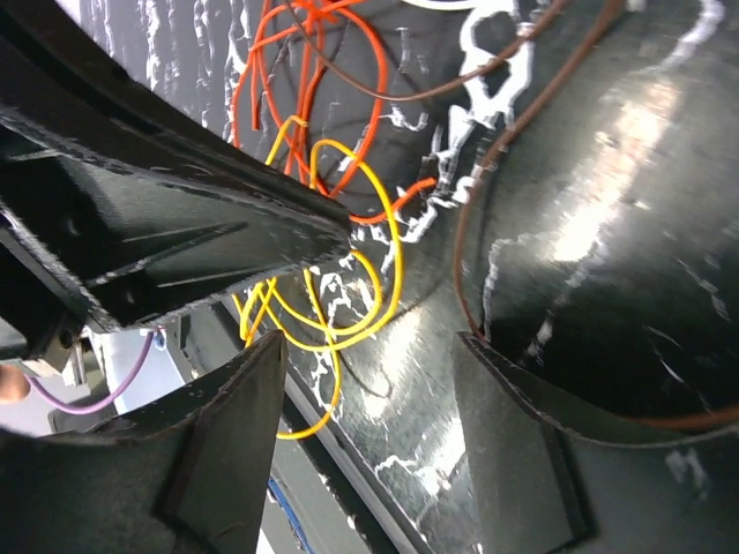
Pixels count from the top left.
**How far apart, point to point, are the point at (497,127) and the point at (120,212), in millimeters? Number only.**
108

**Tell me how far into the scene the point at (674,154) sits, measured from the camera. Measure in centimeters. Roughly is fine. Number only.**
10

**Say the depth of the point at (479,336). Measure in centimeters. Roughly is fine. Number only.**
14

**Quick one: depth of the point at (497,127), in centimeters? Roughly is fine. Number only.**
13

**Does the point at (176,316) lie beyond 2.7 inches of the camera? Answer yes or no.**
Yes

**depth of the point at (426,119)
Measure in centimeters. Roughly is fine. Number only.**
15

